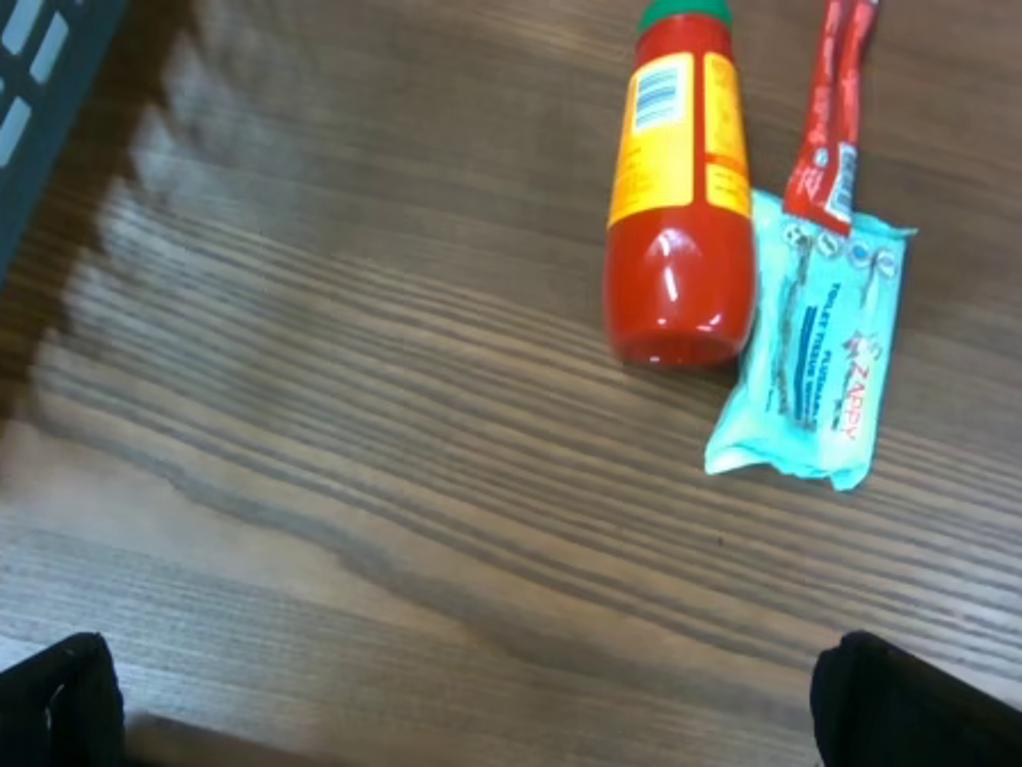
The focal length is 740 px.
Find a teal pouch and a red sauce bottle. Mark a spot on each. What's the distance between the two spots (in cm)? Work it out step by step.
Teal pouch: at (799, 418), depth ≈ 30.8 cm
Red sauce bottle: at (683, 240), depth ≈ 28.2 cm
Difference in the image plane ≈ 8.8 cm
Depth difference = 30.8 - 28.2 = 2.6 cm
Straight-line distance = √(difference in the image plane² + depth difference²) = √(8.8² + 2.6²) = 9.2 cm
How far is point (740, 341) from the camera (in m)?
0.29
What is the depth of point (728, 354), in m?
0.30
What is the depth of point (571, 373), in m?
0.34
